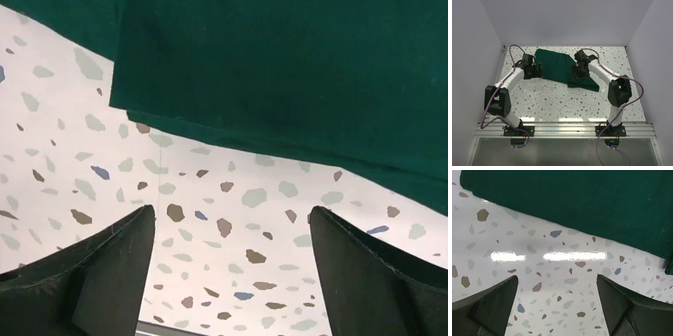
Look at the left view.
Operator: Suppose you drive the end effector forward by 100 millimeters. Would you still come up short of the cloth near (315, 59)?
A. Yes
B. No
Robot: B
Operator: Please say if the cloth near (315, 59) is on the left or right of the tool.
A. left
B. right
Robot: B
